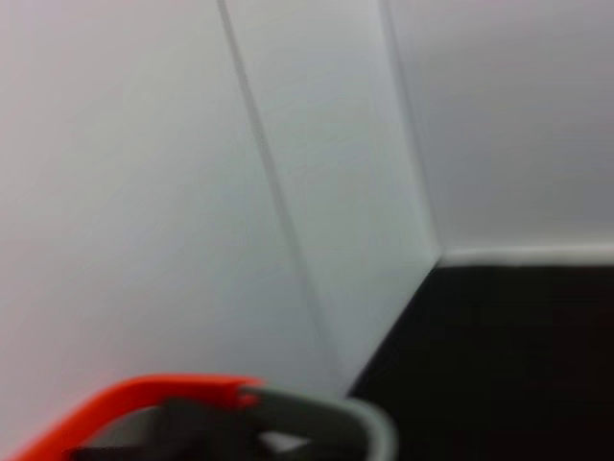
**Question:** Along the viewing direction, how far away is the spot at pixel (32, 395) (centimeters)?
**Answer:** It's roughly 39.2 centimeters from the lens.

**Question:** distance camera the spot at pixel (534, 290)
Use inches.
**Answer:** 32.1 inches, roughly.

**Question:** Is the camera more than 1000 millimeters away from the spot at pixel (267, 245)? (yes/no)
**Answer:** no

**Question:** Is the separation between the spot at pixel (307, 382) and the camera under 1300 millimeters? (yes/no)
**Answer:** yes

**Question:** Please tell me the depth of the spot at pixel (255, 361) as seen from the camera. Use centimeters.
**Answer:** I'd estimate 58.4 centimeters.

